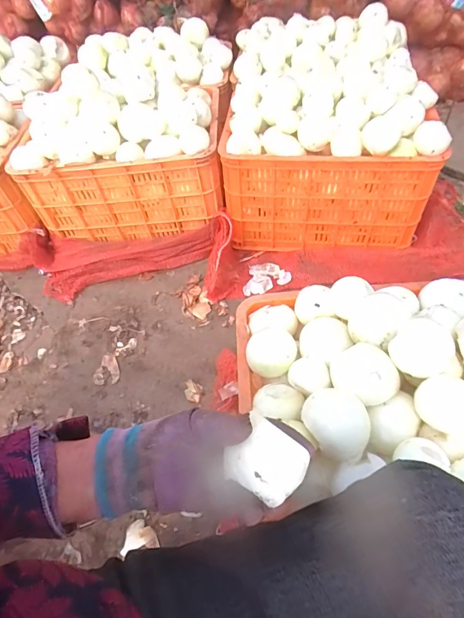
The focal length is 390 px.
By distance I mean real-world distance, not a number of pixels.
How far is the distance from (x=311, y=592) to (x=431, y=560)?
8.9 centimetres

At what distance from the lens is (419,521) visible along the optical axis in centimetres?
28.8

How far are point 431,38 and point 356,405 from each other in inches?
67.90

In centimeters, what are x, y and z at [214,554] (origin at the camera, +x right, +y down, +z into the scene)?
(-1.5, 21.4, 34.3)

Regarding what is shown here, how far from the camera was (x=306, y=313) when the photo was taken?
578 millimetres

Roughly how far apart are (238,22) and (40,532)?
7.133 ft

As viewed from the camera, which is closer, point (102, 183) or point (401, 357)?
point (401, 357)

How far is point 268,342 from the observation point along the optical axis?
53.0 centimetres

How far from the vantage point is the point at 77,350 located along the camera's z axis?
0.952m

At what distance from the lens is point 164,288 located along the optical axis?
1052 mm

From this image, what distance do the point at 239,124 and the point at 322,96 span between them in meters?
0.208

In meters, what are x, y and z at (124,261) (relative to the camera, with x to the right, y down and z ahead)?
(-0.297, -0.132, 1.089)

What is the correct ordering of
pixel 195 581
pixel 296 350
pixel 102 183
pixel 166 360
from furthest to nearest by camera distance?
pixel 102 183, pixel 166 360, pixel 296 350, pixel 195 581

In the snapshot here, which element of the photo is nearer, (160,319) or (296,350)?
(296,350)

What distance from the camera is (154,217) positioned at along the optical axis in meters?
1.105

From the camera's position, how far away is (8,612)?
0.269 m

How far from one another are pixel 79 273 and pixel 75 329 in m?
0.187

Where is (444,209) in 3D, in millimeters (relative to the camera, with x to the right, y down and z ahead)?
(599, -282, 1094)

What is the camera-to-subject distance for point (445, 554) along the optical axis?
27.7 cm

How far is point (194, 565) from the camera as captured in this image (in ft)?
1.124

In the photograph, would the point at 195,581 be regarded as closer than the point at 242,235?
Yes

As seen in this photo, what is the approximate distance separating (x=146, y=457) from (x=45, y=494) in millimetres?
78

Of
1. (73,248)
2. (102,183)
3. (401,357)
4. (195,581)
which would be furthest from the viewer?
(73,248)
